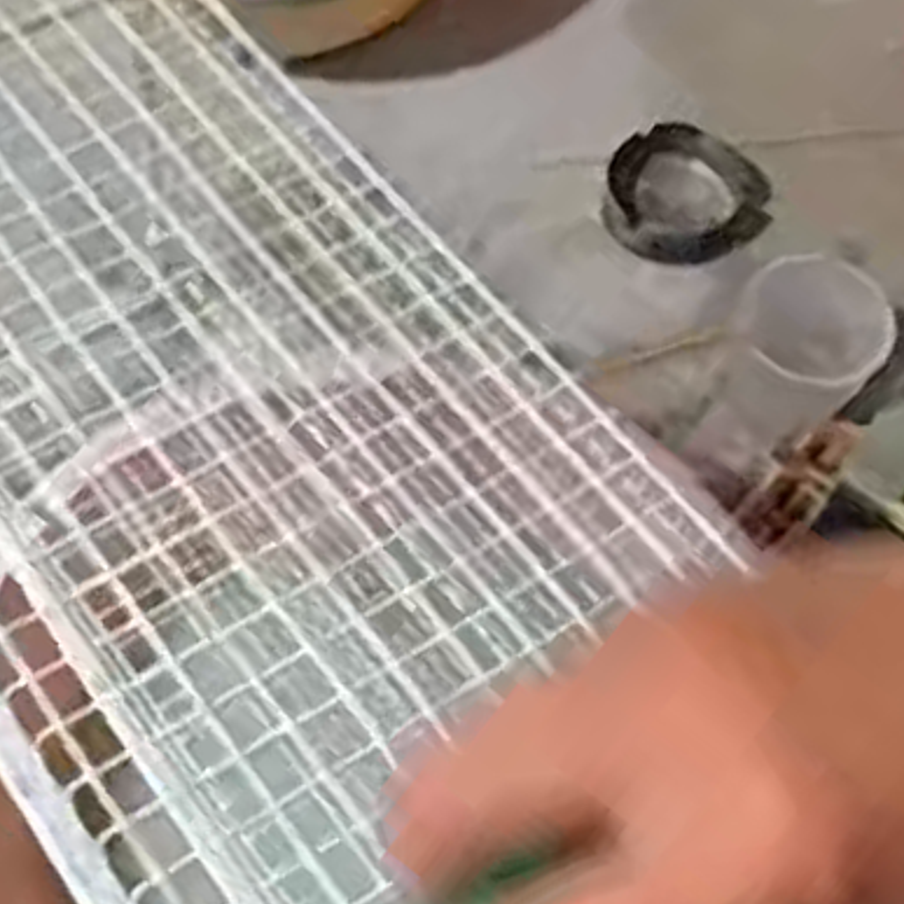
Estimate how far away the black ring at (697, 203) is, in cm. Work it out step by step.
Edge pixels: (602, 194), (772, 194)
Physical span ≈ 9.9 cm
Span in pixels = 772 − 602 = 170 px
Focal length ≈ 1620 px
Depth = focal length × physical span / span in pixels = 1620 × 9.9 / 170 = 94.3 cm
